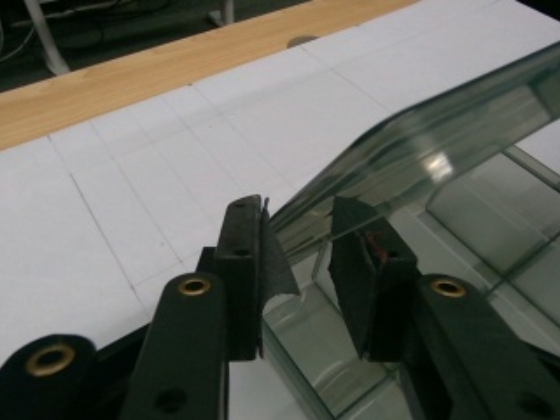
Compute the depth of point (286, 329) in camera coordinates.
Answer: The camera is 7.8 in from point (286, 329).
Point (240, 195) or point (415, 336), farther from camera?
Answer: Point (240, 195) is the more distant one.
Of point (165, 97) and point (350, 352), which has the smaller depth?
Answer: Point (350, 352), by the look of it.
